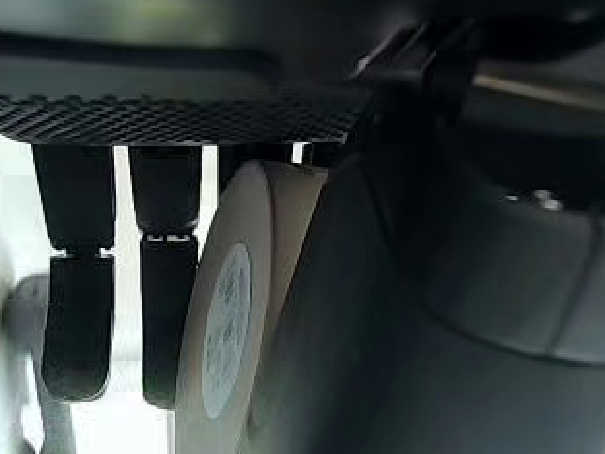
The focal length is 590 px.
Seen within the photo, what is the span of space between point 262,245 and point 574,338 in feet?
0.17

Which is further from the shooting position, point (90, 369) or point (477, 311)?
point (90, 369)

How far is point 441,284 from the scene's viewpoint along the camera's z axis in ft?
0.18

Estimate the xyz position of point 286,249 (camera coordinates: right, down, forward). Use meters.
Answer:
(-0.003, 0.004, 0.093)

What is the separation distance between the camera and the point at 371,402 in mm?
61

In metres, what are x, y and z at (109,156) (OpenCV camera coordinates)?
(-0.045, -0.016, 0.134)

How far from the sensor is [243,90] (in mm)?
66

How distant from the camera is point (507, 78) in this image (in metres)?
0.06

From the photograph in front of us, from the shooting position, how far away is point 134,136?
0.09 meters

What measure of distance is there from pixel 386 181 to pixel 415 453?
0.03 metres

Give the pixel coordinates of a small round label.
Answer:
(227, 334)

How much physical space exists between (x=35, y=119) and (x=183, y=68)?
35 millimetres

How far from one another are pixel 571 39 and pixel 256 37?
28 mm

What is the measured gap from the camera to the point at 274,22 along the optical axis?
0.189 ft

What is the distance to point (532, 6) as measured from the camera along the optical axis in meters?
0.06

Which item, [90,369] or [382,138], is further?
[90,369]

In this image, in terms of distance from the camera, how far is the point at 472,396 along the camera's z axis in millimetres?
58
